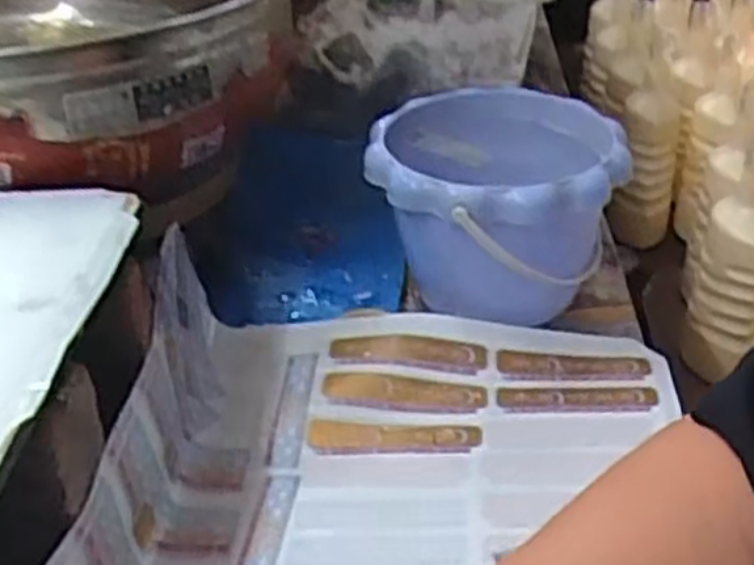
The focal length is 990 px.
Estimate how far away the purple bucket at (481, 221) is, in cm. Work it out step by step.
Edges: (364, 171), (631, 171)
Actual size ~ 17.1 cm
Size in pixels = 631 - 364 = 267 px
Depth = focal length * actual size / size in pixels = 990 * 17.1 / 267 = 63.4 cm
